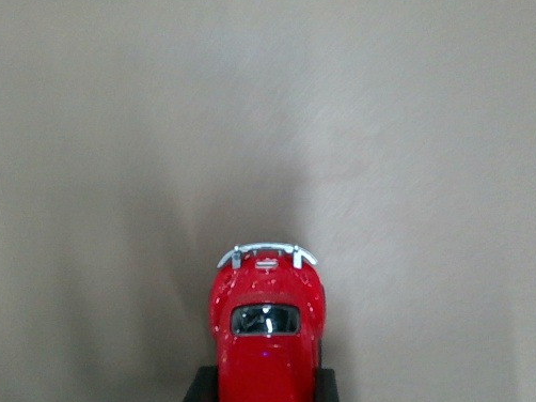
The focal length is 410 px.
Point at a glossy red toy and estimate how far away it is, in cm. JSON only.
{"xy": [268, 292], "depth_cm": 15.1}
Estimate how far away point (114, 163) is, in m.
0.172
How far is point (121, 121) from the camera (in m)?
0.171
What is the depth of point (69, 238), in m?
0.173
